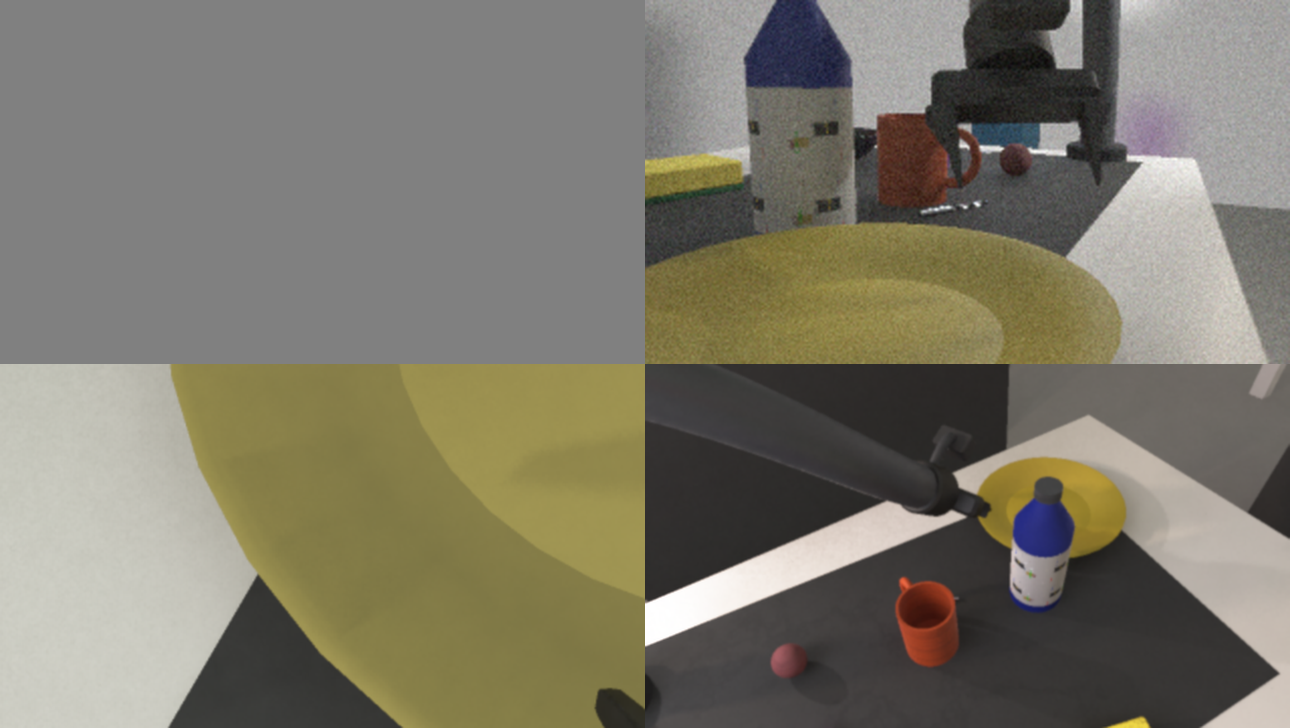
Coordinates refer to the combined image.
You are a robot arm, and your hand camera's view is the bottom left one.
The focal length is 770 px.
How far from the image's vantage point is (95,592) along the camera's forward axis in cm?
15.5

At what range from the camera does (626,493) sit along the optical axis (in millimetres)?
165

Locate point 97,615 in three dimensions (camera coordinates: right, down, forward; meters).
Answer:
(-0.045, 0.014, 0.154)

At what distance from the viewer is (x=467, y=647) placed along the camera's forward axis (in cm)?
14.0

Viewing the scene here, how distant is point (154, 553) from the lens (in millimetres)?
159

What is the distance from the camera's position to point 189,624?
0.154 metres

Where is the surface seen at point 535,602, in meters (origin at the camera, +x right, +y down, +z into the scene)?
(0.040, 0.011, 0.151)

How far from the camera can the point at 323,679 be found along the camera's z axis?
0.498 feet

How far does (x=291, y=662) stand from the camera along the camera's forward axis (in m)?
0.152

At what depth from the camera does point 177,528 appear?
161 mm

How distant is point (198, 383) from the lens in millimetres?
146
